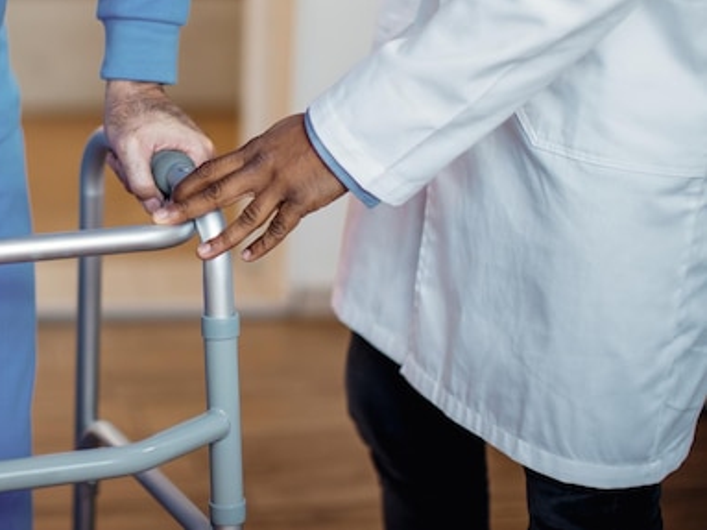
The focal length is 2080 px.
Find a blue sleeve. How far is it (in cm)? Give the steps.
Pixel: (338, 168)
Edge pixels: (305, 117), (371, 205)
Span in pixels = √((371 - 305)² + (205 - 117)²) = 110 px
Actual span ≈ 9.7 cm
Distance = focal length × actual span / span in pixels = 2080 × 9.7 / 110 = 183.4 cm
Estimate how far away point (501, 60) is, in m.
1.76
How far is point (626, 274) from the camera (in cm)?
182.8
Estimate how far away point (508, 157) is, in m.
1.90
